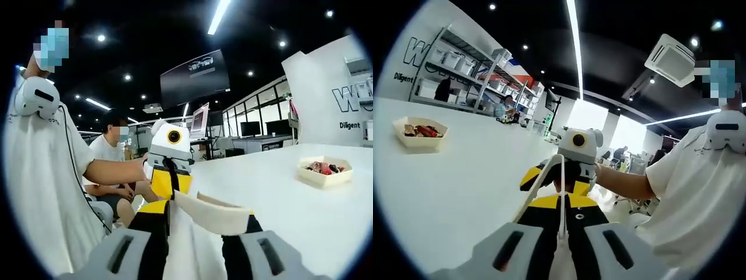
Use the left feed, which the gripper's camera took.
range to the surface at column 99, row 83	2.28 m
the surface at column 176, row 177 z-depth	0.16 m
the surface at column 217, row 184 depth	0.33 m
